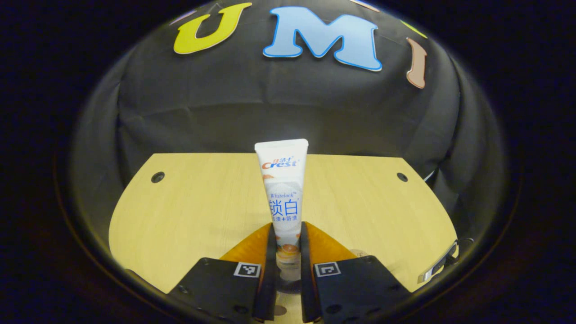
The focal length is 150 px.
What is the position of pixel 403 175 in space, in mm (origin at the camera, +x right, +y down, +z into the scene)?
(541, 56, 511)

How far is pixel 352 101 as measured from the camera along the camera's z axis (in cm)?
46.1

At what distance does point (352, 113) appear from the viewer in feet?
1.62

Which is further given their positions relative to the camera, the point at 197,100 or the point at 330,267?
the point at 197,100

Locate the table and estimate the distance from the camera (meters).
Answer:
(202, 202), 0.326 meters

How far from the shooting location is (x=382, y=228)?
0.959 feet

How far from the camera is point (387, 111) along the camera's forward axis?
47.9cm

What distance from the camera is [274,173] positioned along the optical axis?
0.10 m

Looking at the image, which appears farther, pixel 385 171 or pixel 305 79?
pixel 385 171

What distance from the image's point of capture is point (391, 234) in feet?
0.89

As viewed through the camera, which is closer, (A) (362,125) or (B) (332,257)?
(B) (332,257)

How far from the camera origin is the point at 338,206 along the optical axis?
1.190ft

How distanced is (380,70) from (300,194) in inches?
24.61

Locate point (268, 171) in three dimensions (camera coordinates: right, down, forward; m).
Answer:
(-0.013, 0.005, 0.097)

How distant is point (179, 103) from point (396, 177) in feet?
3.19

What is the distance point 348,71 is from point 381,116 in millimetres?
264

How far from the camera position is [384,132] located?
546mm

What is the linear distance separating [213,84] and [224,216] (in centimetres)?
48.9

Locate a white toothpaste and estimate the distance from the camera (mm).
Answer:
(282, 189), 101 mm
